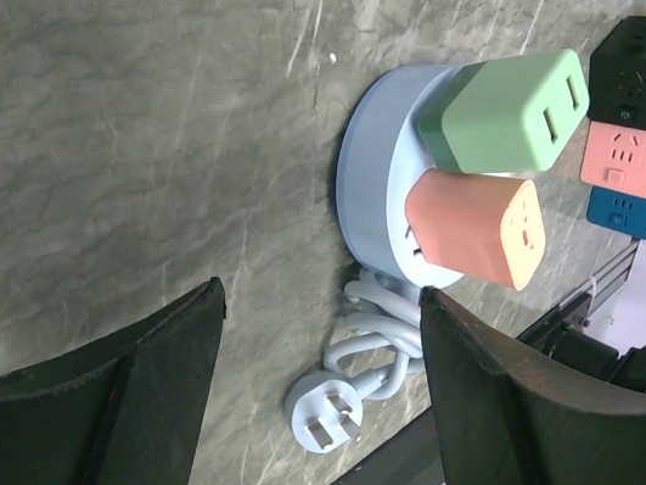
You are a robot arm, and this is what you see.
Work out how far the spot at pixel (360, 360) is from the camera's viewpoint. Tell me briefly.
Answer:
It's about 27.3 cm away.
What's the distance from my viewpoint to the round blue socket at pixel (371, 173)? Tell me briefly.
Answer:
18.4 cm.
From the round blue socket at pixel (371, 173), how far is the green plug at pixel (506, 112)? Tell me briefly.
Answer:
approx 5.6 cm
